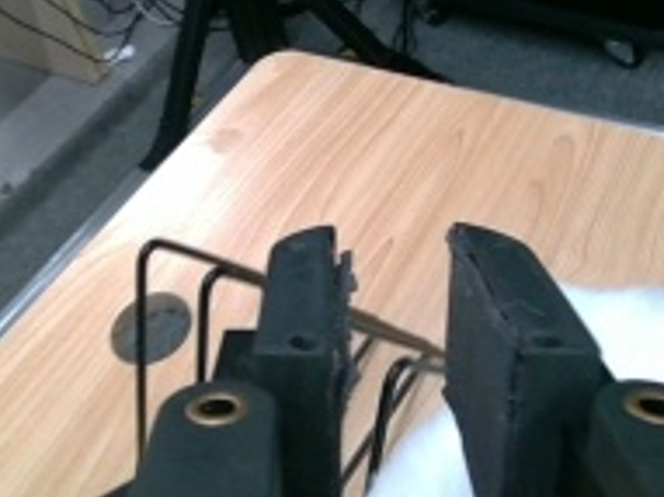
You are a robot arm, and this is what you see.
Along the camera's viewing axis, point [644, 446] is 0.06m out.
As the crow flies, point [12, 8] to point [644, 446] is 1.66m.
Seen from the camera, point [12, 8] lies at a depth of 1.50m.
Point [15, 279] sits 1.30m from the camera.
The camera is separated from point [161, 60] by 1.61m.
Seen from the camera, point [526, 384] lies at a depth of 0.08m.
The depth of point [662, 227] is 0.41m.
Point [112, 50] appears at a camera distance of 1.64m.
